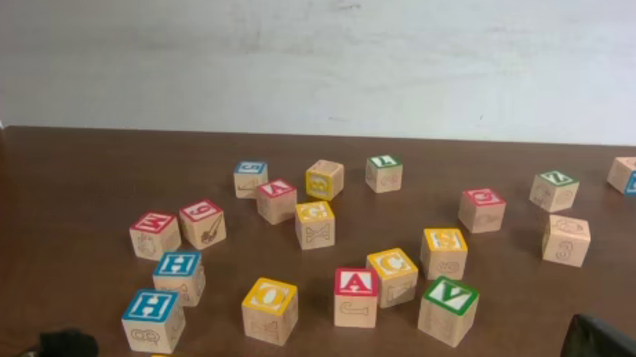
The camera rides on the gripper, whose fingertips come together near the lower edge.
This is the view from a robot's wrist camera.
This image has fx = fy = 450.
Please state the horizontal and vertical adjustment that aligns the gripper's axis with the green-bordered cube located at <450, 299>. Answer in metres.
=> right: 0.092 m; down: 0.127 m
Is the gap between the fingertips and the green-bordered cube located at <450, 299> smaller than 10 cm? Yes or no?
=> no
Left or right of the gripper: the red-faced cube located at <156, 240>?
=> left
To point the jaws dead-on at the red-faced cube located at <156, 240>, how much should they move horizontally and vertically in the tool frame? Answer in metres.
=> left: 0.135 m; down: 0.132 m
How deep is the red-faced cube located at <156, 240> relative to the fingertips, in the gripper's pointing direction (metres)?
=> 0.253 m
